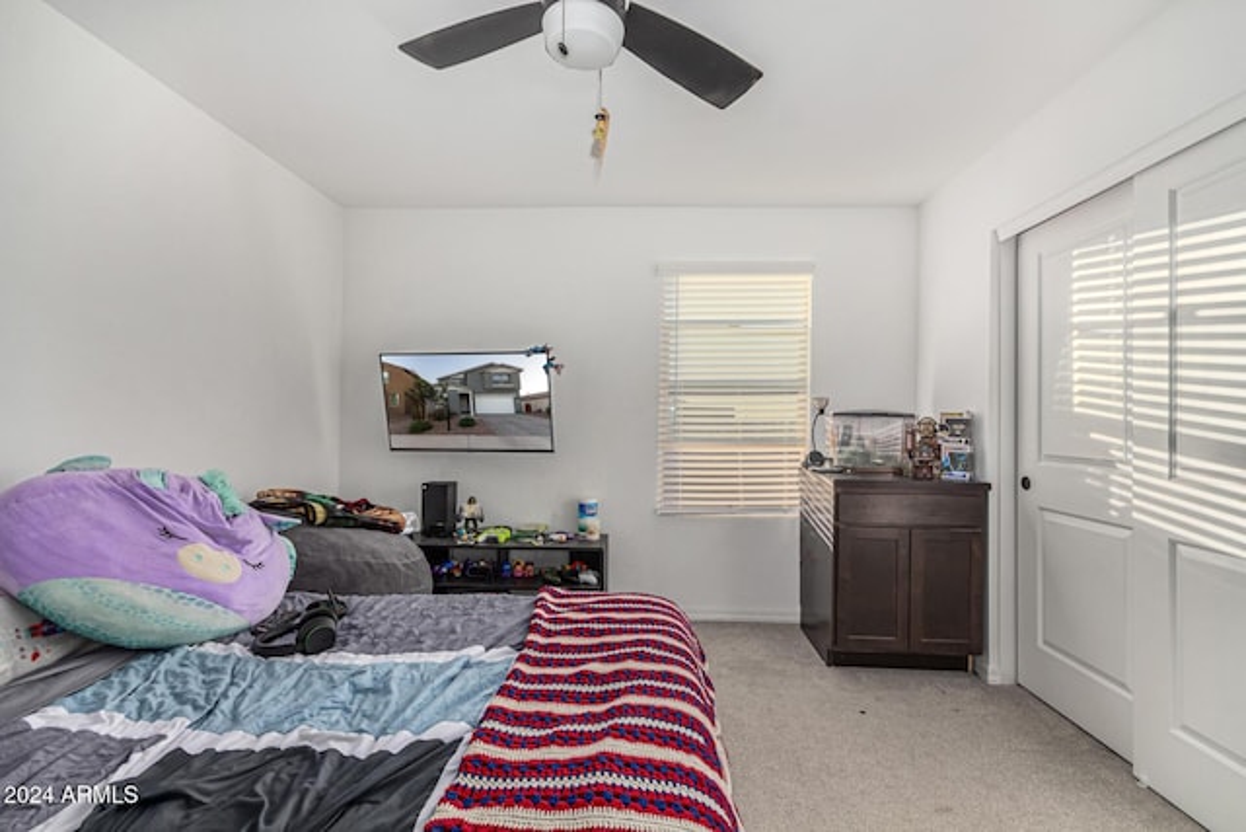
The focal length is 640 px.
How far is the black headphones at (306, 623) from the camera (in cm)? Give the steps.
Endpoints: (255, 655), (345, 602)
Physical size ≈ 28.2 cm
Size in pixels = √((345 - 255)² + (655 - 602)²) = 104 px
Distance = focal length × physical size / size in pixels = 640 × 28.2 / 104 = 173.5 cm
